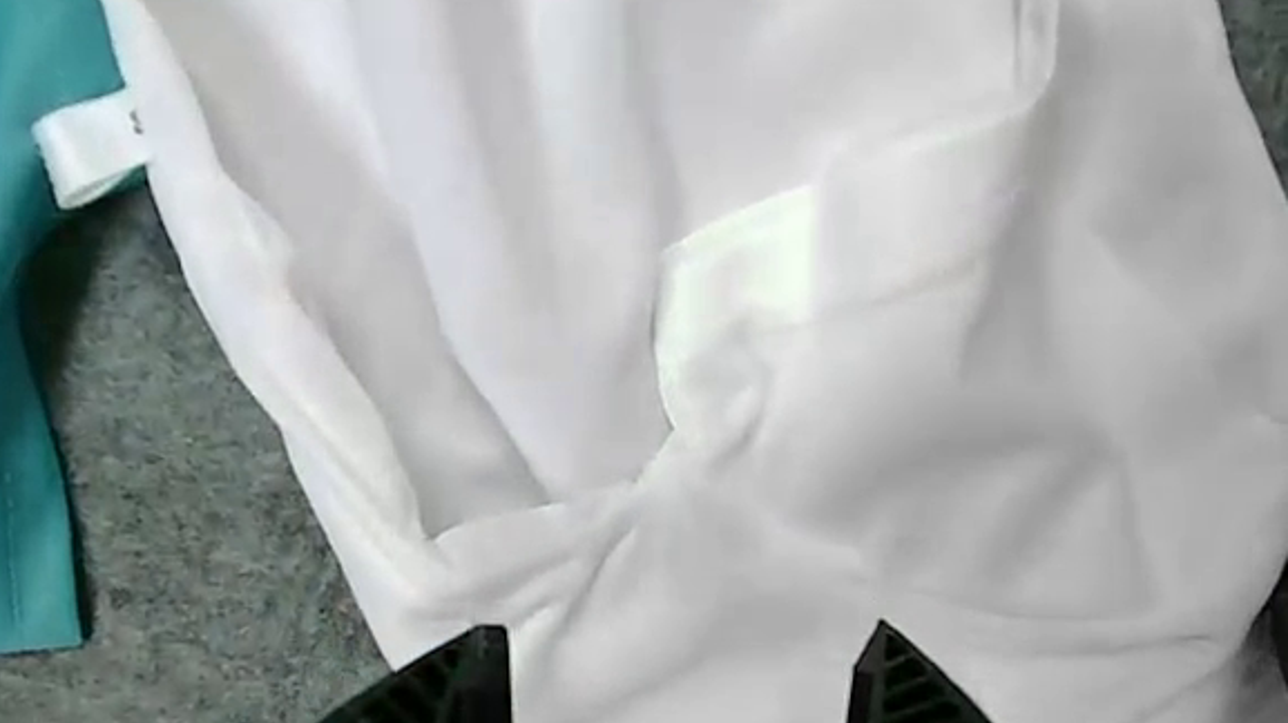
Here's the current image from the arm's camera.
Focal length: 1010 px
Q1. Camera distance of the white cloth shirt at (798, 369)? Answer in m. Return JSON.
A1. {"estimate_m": 0.182}

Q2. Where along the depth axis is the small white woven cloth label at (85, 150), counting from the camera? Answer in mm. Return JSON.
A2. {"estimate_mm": 166}

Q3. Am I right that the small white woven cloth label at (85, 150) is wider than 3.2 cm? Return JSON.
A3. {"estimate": false}

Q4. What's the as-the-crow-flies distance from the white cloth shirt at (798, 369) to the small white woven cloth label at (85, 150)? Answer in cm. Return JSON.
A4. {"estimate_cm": 12.6}

